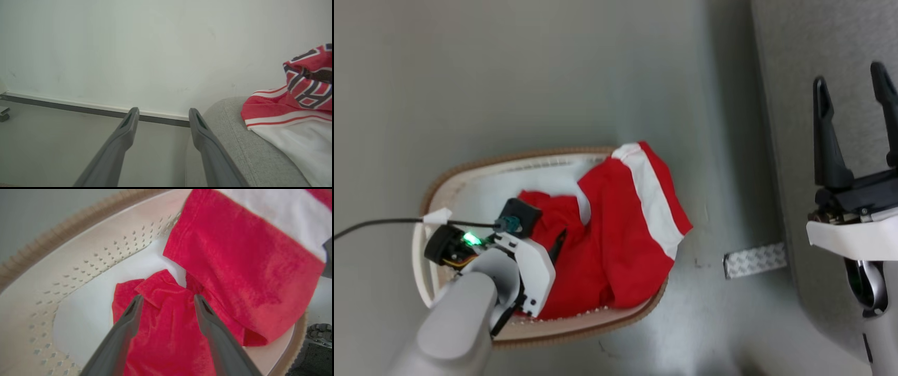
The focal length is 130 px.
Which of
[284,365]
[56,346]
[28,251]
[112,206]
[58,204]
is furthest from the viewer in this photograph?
[58,204]

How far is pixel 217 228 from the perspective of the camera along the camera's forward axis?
0.140 m

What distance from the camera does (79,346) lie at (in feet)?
0.585

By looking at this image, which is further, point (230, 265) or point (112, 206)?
point (230, 265)

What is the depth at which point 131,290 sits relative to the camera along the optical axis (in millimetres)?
193

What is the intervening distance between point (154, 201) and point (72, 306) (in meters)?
0.182

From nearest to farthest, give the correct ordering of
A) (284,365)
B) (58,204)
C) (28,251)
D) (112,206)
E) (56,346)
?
(28,251), (112,206), (284,365), (56,346), (58,204)

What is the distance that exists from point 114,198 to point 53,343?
186 millimetres

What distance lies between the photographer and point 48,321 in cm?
15.7

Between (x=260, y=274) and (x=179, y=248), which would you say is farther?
(x=179, y=248)

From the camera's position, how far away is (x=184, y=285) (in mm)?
208

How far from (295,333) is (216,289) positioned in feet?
0.337

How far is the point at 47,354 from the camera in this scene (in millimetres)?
140

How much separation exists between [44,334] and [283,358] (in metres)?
0.278

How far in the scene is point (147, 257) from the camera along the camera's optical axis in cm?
22.1

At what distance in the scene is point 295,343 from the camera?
0.134m

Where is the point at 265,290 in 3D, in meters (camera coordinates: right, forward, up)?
(0.106, 0.133, -0.003)

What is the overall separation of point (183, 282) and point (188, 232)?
77 mm

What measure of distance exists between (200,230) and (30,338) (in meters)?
0.225

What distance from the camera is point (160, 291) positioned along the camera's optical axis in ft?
0.594

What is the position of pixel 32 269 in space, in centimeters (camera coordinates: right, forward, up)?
(-11.4, 10.1, 1.5)

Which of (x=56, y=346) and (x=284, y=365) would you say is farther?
(x=56, y=346)

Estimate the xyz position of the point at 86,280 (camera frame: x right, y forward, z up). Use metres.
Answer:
(-0.118, 0.185, 0.012)
